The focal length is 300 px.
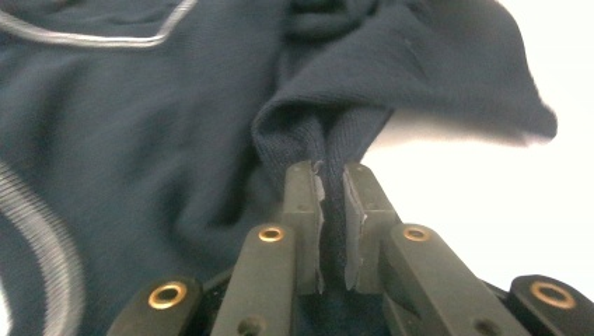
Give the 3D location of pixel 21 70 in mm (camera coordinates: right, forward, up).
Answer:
(-180, 197, 63)

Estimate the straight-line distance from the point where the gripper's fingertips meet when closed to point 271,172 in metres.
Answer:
0.028

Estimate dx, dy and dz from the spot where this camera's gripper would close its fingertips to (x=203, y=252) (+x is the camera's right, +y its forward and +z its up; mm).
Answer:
(-46, 4, -26)

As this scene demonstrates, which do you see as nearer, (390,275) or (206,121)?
(390,275)

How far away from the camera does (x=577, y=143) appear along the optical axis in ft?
0.575

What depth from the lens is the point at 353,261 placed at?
0.275ft

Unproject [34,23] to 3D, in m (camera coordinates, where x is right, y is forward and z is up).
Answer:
(-0.200, 0.230, 0.110)

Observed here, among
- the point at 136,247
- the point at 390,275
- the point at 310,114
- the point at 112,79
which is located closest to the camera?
the point at 390,275

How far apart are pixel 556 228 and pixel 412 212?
71 millimetres

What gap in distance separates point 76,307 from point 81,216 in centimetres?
3.8

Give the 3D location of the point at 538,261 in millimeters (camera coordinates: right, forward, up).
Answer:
(113, 140, -44)

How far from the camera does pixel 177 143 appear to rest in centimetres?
15.7

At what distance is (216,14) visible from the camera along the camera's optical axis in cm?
17.7

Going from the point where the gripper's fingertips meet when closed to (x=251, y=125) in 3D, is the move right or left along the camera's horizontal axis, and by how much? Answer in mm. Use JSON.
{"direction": "left", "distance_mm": 33}

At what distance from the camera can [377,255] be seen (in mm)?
79

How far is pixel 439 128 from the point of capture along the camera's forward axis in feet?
0.592

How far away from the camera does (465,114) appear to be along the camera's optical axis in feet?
0.557

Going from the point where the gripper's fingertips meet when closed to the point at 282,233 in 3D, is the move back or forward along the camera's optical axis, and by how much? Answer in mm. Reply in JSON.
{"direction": "back", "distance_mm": 40}

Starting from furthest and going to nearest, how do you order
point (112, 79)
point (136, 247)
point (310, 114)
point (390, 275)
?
1. point (112, 79)
2. point (310, 114)
3. point (136, 247)
4. point (390, 275)

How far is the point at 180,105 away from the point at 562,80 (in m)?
0.247

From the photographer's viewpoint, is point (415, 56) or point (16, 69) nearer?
point (415, 56)

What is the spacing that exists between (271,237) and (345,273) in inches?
1.26

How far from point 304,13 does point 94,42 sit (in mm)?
152

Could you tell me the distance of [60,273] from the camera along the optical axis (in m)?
0.115

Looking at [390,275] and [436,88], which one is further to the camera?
[436,88]

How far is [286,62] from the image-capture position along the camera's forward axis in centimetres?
17.5

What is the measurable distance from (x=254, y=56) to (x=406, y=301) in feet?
0.476
